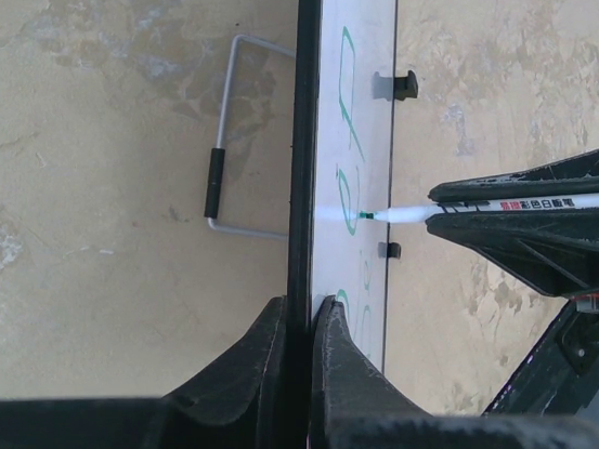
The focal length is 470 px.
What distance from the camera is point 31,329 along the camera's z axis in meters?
0.313

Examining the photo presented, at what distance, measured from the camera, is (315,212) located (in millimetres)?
124

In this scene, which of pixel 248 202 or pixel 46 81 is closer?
pixel 46 81

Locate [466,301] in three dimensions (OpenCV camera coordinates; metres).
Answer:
(0.175, 0.081, 0.476)

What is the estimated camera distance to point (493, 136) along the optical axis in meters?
0.490

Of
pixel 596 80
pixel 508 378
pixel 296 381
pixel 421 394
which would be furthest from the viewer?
pixel 596 80

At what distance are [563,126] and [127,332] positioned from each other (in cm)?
52.4

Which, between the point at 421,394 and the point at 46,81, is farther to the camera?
the point at 421,394

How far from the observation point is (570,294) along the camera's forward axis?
8.59 inches

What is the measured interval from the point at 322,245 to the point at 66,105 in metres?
0.262

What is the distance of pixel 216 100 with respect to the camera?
362 mm

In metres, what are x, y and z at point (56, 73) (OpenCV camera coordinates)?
(-0.160, -0.100, 0.317)

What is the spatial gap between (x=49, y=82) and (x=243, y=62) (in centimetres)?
13.7

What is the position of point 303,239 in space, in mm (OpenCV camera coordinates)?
(1, 4, 121)

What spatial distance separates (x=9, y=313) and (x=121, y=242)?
0.080m

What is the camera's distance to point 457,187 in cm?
21.2

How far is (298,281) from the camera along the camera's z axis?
0.396 feet

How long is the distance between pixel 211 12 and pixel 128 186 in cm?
14.7

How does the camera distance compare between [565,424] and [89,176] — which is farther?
[89,176]

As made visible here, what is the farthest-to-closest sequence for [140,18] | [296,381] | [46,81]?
[140,18], [46,81], [296,381]

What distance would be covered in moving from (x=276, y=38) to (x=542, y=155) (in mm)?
340

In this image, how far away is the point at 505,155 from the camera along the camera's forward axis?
49.8 cm

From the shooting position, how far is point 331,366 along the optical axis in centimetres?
9.1
